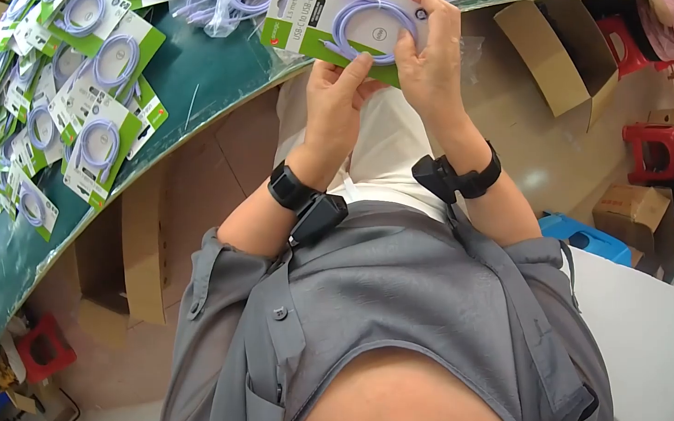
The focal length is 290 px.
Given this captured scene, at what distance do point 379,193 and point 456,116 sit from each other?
22.3 centimetres

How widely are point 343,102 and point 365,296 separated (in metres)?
0.181

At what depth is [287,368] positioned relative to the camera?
16.7 centimetres

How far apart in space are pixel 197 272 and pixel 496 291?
290 mm

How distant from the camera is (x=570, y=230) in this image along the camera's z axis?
872 millimetres

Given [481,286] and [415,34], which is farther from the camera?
[415,34]

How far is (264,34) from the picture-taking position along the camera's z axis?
0.829 ft

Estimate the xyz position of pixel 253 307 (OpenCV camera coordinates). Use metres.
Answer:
(-0.071, 0.083, 0.225)

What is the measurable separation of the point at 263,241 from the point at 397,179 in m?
0.285

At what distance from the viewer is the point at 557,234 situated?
86.3cm

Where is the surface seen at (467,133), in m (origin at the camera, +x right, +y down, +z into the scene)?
(0.128, -0.076, 0.250)

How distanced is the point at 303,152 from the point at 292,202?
0.056 m

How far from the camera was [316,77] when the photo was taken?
0.277 meters

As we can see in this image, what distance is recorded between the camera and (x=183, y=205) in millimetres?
1020

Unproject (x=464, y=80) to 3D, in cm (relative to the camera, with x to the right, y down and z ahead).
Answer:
(51.0, -52.5, 97.9)

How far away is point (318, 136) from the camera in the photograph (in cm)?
27.9

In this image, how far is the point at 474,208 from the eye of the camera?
0.316 m

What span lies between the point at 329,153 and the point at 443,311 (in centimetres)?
19.0

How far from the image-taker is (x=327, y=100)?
0.263 metres
